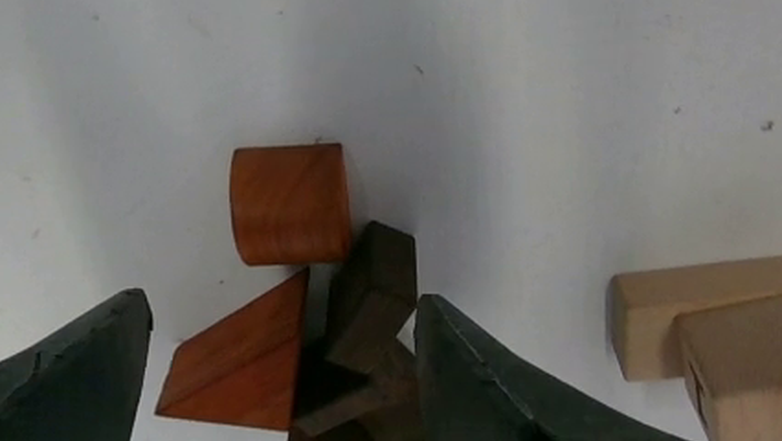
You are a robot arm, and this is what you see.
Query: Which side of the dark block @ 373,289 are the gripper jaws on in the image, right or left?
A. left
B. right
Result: A
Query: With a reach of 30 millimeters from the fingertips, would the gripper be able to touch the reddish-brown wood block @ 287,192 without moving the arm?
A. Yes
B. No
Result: B
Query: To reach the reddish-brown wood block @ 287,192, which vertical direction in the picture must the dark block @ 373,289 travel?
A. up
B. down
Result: A
